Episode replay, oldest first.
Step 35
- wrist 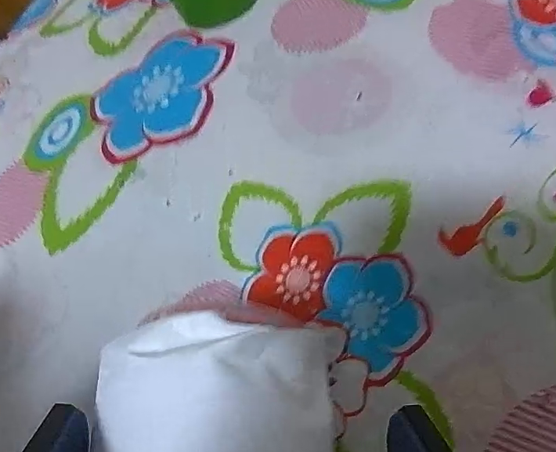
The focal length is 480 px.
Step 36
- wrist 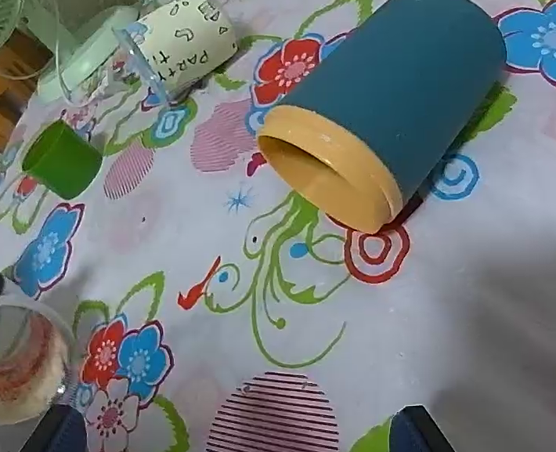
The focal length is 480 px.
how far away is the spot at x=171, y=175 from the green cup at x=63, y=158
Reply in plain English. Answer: It's about 10.8 cm.
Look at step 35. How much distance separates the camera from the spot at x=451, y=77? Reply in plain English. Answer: Around 20.0 cm.
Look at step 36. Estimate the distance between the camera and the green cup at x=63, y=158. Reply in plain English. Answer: It's 34.4 cm away.
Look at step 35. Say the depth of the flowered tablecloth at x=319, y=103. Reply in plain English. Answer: That's 21.3 cm.
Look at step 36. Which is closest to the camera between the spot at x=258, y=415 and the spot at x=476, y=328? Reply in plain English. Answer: The spot at x=476, y=328 sits closer.
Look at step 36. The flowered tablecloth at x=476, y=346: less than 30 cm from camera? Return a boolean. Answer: True
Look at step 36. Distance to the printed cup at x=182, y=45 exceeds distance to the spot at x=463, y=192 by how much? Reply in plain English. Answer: The printed cup at x=182, y=45 sits 12.3 cm further back.
